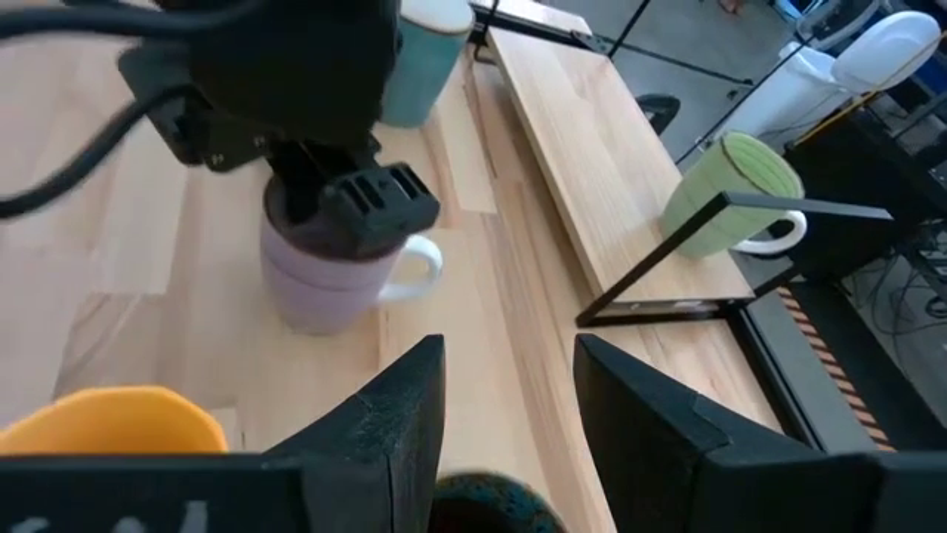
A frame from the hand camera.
<question>Would the gripper still be short of the white handle located at (x=403, y=290) after advancing 40 cm in the direction it points? Return a boolean.</question>
<answer>False</answer>
<question>Would the gripper still be short of the lilac mug located at (x=327, y=289) after advancing 30 cm in the direction it points? Return a boolean.</question>
<answer>False</answer>
<question>does the gripper need to shift right to line up with the lilac mug located at (x=327, y=289)
Return a boolean.</question>
<answer>False</answer>
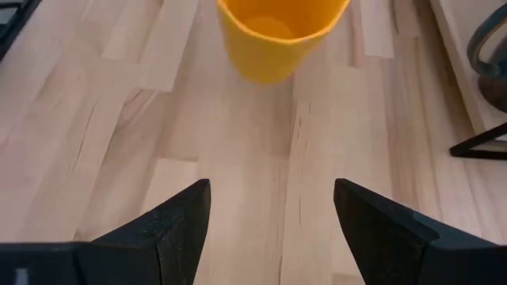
<question>Would the gripper still be short of the orange-yellow mug located at (x=273, y=28) after advancing 10 cm in the direction it points? Return a boolean.</question>
<answer>True</answer>
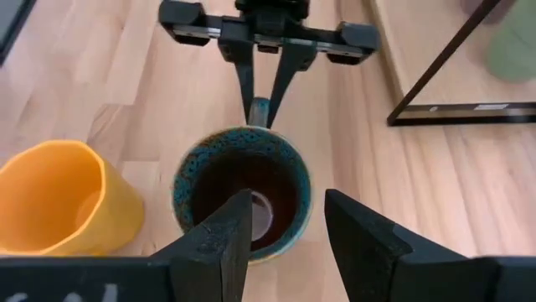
<question>Would the gripper still be short of the dark mug located at (x=244, y=158) after advancing 9 cm in the direction it points? Return a boolean.</question>
<answer>True</answer>
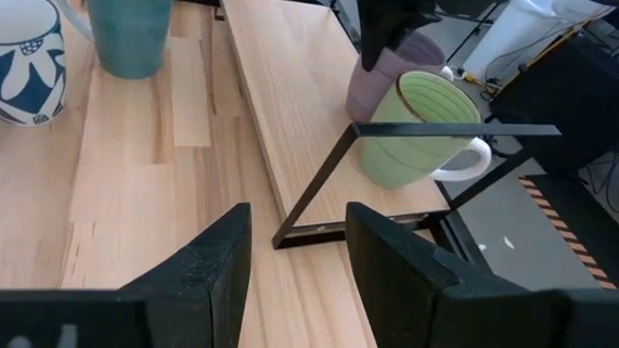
<question>Would the gripper still be short of the lilac mug located at (x=417, y=55) after advancing 19 cm in the direction it points? Return a boolean.</question>
<answer>True</answer>
